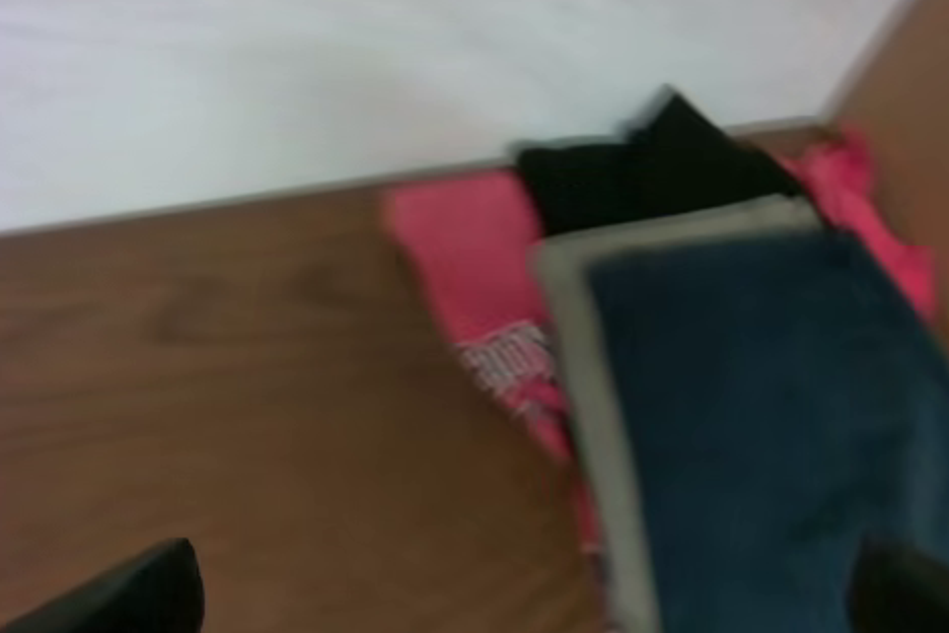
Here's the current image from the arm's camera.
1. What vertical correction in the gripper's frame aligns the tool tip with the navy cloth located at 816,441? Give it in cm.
down by 14.0
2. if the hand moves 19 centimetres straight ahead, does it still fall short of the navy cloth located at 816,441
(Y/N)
Y
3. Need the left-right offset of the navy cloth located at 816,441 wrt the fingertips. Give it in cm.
right by 17.4
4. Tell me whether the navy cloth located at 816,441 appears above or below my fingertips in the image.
above
